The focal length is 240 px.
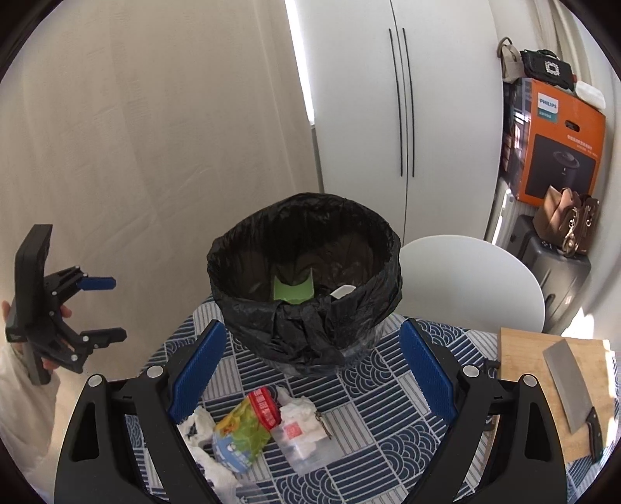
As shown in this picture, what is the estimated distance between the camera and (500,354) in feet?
0.880

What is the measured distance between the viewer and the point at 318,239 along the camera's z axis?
0.424m

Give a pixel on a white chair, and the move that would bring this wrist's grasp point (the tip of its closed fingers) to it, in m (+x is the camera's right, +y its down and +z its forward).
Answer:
[470, 283], offset (0.340, 0.019, 0.293)

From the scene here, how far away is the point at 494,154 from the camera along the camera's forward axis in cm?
81.3

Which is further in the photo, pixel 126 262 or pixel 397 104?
pixel 397 104

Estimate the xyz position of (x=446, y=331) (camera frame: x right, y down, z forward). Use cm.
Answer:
(23.3, 12.5, 34.5)

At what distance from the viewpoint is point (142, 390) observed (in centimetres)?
5.7

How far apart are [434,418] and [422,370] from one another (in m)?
0.267

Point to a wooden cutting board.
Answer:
[551,384]

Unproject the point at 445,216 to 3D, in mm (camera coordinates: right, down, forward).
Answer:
(750, -226, 1152)

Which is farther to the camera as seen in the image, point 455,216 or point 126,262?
point 455,216

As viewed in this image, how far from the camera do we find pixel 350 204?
354 millimetres

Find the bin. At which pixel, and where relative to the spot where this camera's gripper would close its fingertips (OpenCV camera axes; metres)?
(305, 279), offset (-0.009, 0.005, 0.319)

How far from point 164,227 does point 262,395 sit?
514mm

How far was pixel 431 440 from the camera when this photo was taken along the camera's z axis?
0.712 ft

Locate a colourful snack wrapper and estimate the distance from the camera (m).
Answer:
(245, 434), 0.232 m

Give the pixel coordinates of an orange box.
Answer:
(563, 144)

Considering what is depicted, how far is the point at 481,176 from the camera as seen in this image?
3.011ft

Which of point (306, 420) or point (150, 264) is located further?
point (150, 264)

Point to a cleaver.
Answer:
(571, 396)

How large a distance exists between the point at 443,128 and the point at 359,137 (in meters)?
0.437

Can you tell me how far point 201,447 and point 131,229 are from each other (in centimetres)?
50.4

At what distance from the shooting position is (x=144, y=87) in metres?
0.375
